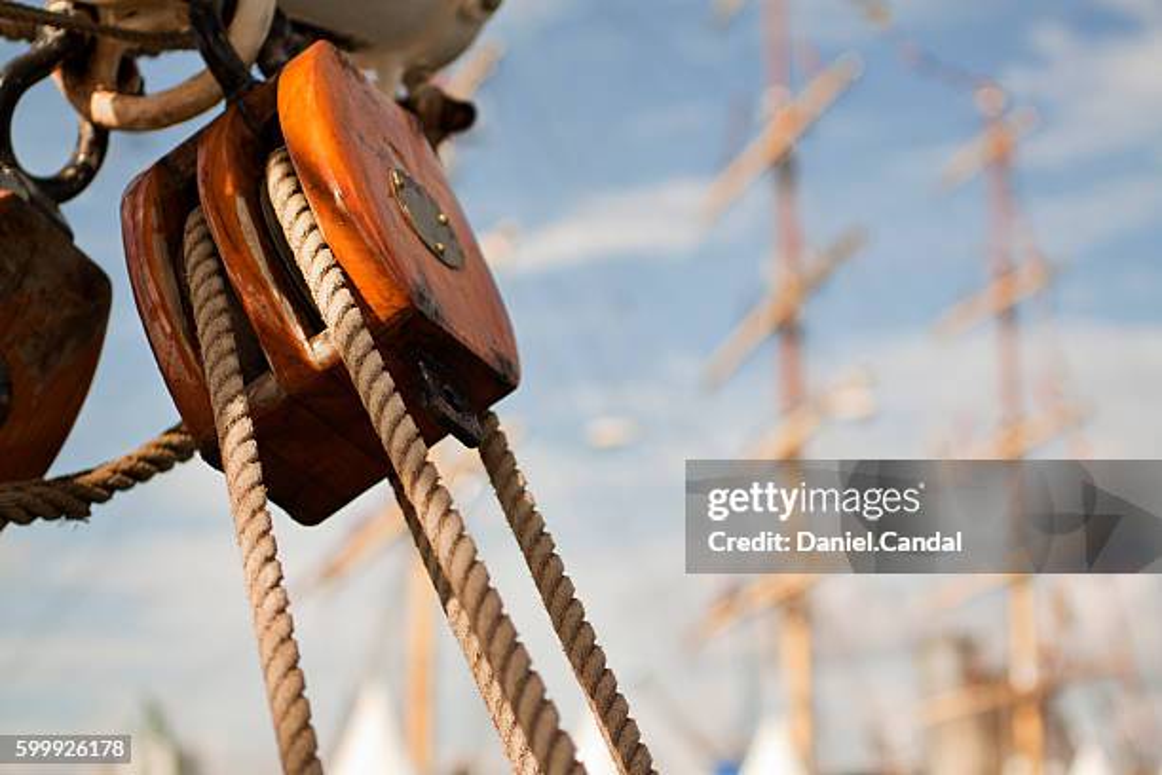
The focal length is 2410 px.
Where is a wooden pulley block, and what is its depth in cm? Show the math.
Location: (274, 299)
Opposite edges: (255, 90), (384, 473)
Size in the image = √((384 - 255)² + (473 - 90)²) = 404 px
True size ≈ 21.0 cm
Distance = focal length · true size / size in the image = 2410 · 21.0 / 404 = 125.3 cm
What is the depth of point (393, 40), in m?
1.462
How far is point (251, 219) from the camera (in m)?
1.252
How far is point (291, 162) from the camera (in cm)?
124.0
